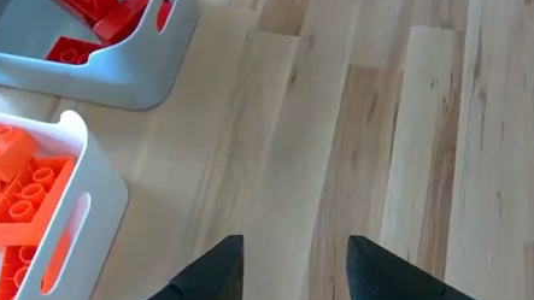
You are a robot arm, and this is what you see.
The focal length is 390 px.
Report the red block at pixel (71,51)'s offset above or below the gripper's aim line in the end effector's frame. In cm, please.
5.2 up
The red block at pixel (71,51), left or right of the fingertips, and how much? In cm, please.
16.3 to the left
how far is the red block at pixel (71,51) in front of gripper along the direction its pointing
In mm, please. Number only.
226
